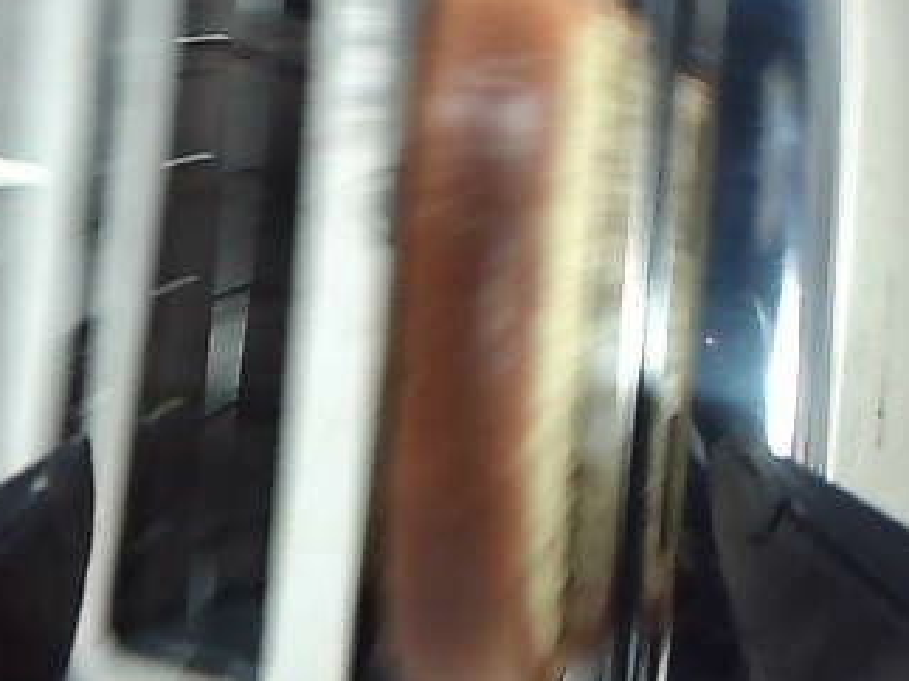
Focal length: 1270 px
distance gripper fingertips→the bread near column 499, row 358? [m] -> 0.045 metres
